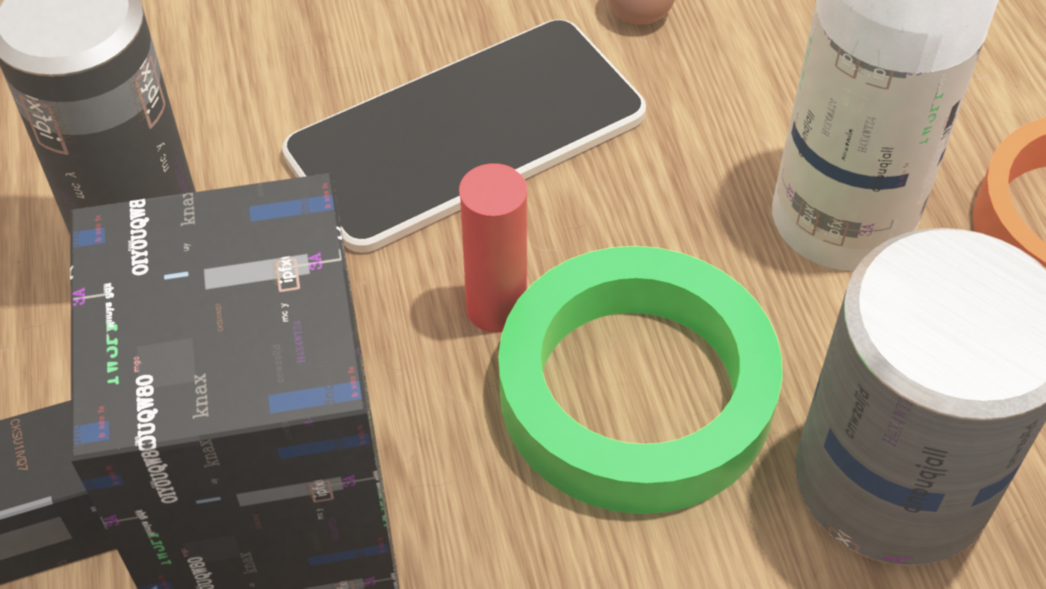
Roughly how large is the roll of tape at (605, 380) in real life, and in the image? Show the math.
Actual size ≈ 10.6 cm
Edge pixels: (499, 380), (781, 380)
Apparent size = 781 − 499 = 282 px
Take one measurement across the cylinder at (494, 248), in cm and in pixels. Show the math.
Actual size ≈ 2.4 cm
Edge pixels: (462, 248), (526, 248)
Apparent size = 526 − 462 = 64 px
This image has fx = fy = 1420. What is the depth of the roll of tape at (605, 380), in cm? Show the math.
Depth = focal length × actual size / apparent size = 1420 × 10.6 / 282 = 53.4 cm
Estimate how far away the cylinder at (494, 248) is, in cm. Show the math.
Depth = focal length × actual size / apparent size = 1420 × 2.4 / 64 = 53.2 cm
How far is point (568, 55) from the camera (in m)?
0.660
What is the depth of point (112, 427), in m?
0.314
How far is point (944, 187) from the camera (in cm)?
62.4
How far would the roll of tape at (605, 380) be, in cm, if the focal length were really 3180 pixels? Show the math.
Depth = focal length × actual size / apparent size = 3180 × 10.6 / 282 = 119.5 cm
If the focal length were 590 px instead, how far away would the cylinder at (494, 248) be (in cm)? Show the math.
Depth = focal length × actual size / apparent size = 590 × 2.4 / 64 = 22.1 cm
